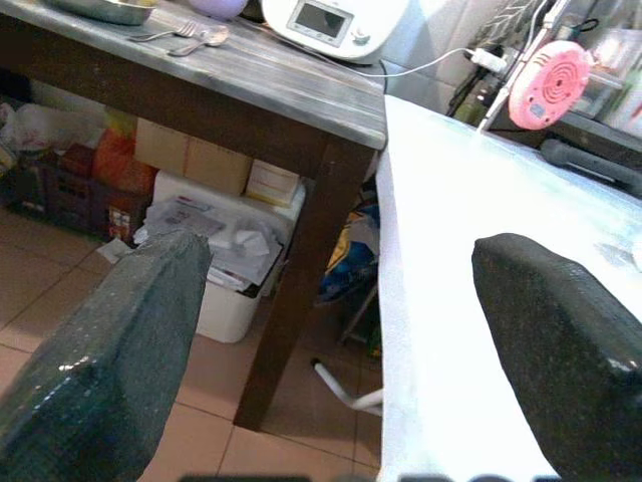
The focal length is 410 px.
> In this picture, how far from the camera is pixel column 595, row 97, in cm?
79.2 cm
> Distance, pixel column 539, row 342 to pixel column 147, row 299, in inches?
2.7 in
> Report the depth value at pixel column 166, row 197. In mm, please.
1084 mm
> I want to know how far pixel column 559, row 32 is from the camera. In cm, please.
71.3 cm
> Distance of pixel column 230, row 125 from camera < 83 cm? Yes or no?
yes
